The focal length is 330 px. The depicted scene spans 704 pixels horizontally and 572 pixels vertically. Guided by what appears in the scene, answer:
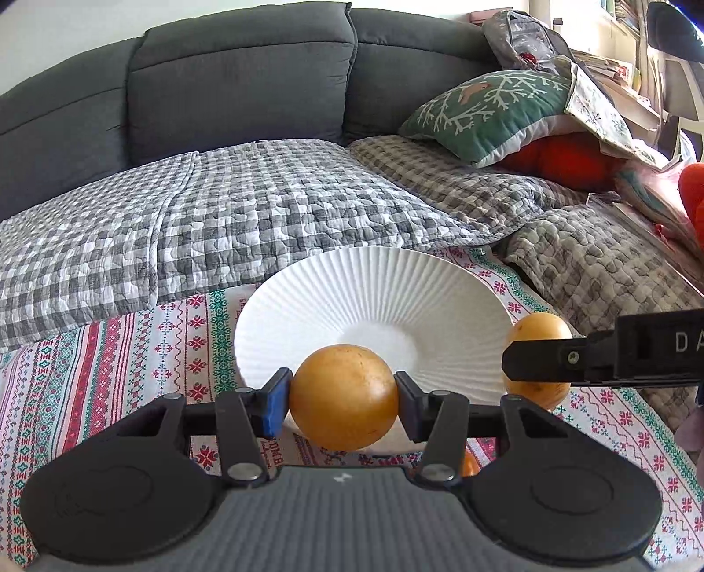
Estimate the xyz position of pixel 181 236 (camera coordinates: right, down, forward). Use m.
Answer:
(-0.177, -0.071, 0.326)

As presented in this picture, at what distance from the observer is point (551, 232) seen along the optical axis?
1.077 feet

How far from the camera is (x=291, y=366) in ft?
0.76

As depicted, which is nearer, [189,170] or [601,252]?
[601,252]

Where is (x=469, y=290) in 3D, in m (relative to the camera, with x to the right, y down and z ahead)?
(0.112, -0.010, 0.275)

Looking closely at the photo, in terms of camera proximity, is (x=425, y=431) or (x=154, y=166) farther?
(x=154, y=166)

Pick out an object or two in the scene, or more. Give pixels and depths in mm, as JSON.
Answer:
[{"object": "green cushion", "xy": [493, 110], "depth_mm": 414}, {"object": "white ribbed plate", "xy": [374, 299], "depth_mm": 299}, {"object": "large yellow-orange fruit", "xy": [343, 396], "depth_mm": 124}]

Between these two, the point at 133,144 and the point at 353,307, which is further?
the point at 133,144

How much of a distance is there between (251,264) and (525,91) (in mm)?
503

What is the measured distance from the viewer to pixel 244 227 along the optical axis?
340 mm

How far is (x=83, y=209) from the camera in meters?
0.44

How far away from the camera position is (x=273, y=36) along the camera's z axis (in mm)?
596

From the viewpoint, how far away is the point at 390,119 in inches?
29.33

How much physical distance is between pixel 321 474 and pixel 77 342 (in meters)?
0.35

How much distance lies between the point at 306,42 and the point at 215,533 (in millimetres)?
887

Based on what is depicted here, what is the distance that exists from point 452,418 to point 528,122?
51.4cm

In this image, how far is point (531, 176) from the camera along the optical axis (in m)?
0.43

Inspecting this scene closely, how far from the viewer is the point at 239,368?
204mm
